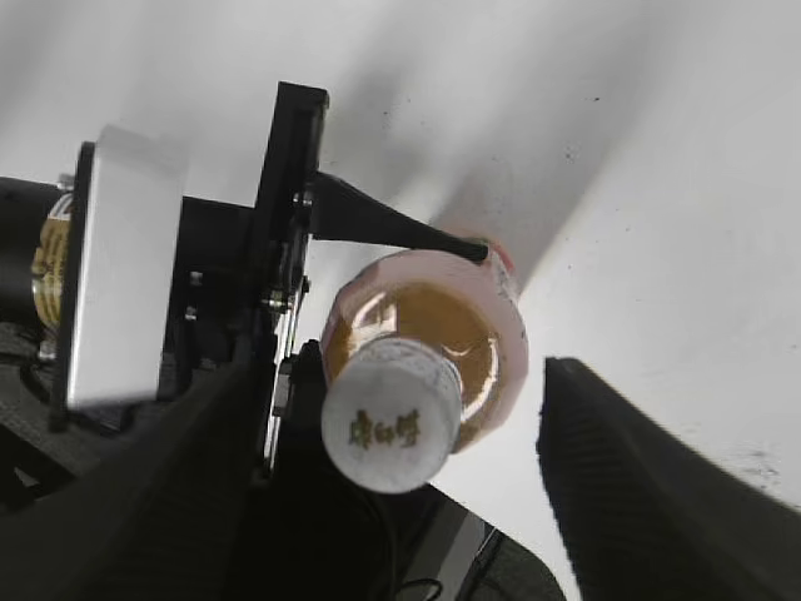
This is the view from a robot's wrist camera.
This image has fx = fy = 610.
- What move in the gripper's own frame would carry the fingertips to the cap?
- Left by 0.1 inches / down by 0.3 inches / forward by 0.1 inches
